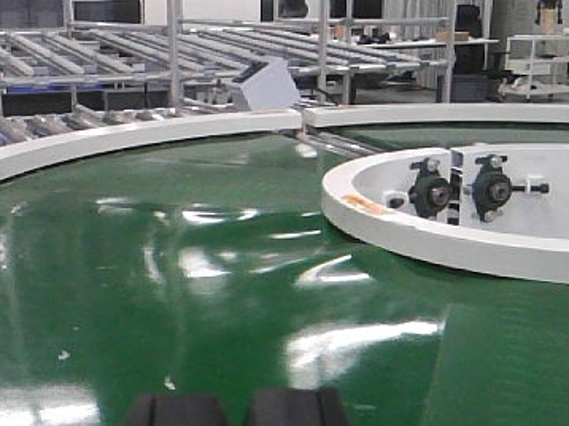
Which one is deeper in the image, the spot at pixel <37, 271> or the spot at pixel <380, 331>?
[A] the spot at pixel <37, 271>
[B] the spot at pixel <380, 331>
[A]
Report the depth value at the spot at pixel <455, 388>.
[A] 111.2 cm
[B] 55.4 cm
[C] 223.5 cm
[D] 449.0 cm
[B]
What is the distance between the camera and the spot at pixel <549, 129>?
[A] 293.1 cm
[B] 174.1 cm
[B]
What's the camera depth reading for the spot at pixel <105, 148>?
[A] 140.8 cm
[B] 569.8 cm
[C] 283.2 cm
[A]
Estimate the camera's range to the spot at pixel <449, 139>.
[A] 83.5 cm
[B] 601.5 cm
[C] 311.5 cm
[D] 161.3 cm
[D]
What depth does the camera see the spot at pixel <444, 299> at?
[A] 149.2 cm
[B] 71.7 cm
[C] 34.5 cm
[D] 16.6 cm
[B]
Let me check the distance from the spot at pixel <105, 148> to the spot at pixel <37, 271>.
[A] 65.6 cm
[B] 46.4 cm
[A]
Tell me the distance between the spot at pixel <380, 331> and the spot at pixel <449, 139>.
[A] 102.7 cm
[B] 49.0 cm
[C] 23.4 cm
[A]
